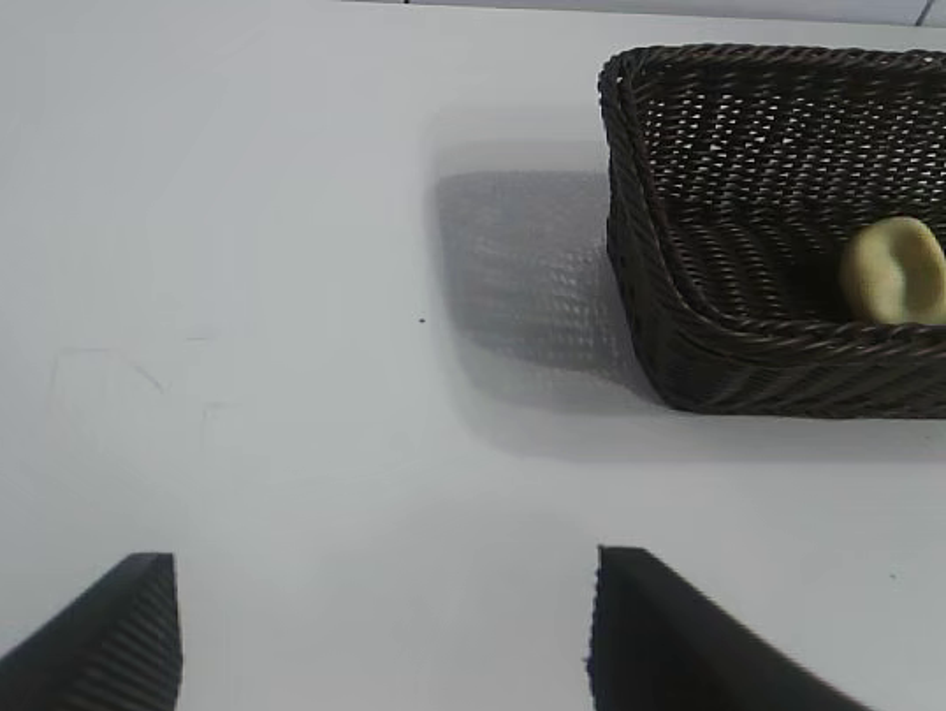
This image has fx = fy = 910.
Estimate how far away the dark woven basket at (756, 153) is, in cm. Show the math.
Physical size: about 18.5 cm
Opposite edges: (772, 48), (772, 412)
Apparent size = 412 - 48 = 364 px
Depth = focal length * physical size / apparent size = 910 * 18.5 / 364 = 46.2 cm
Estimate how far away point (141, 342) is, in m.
0.45
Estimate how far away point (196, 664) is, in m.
0.35
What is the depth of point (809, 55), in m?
0.46
